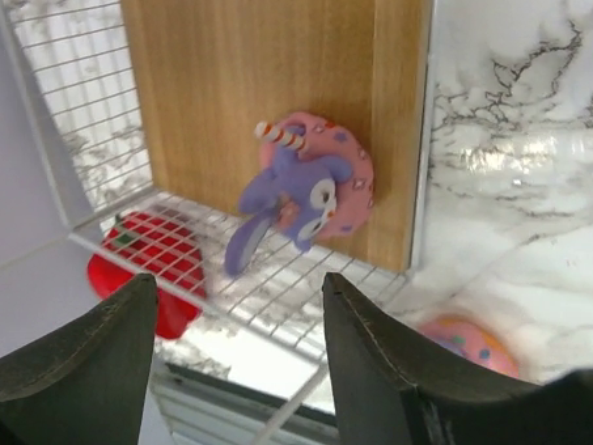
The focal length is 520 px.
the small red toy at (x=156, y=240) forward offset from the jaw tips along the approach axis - 0.143 m
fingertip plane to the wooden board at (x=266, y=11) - 0.151 m
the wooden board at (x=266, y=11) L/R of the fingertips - Right
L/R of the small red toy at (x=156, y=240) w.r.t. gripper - Left
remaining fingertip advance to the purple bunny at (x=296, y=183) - 0.067 m
